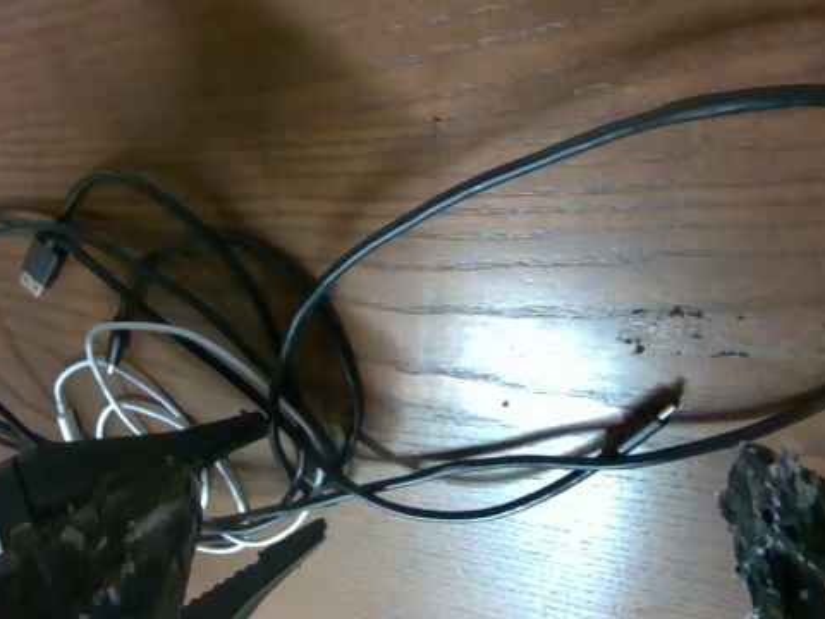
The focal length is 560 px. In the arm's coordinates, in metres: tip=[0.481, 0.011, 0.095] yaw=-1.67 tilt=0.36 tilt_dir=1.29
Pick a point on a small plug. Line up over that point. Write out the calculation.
Small plug: at (43, 260)
Spot straight below the gripper: (554, 307)
Offset right in the image ≈ -0.247 m
Offset up in the image ≈ -0.009 m (measured parallel to the ground, though from here the point appears above the landing spot)
Image right, in the arm's axes = (cos(yaw), sin(yaw)) = (cos(-1.67), sin(-1.67)) = (-0.099, -0.995)
Image up, in the arm's axes = (-sin(yaw), cos(yaw)) = (0.995, -0.099)
Move = offset right × image right + offset up × image up = -0.247 × (-0.099, -0.995) + (-0.009) × (0.995, -0.099) = (0.015, 0.247) m
New position = tip + move = (0.481, 0.011) + (0.015, 0.247) = (0.496, 0.258) m
Length of the move = √(0.015² + 0.247²) = 0.247 m
Already lined up (within 0.02 m)? 0.247 ≥ 0.02, so no
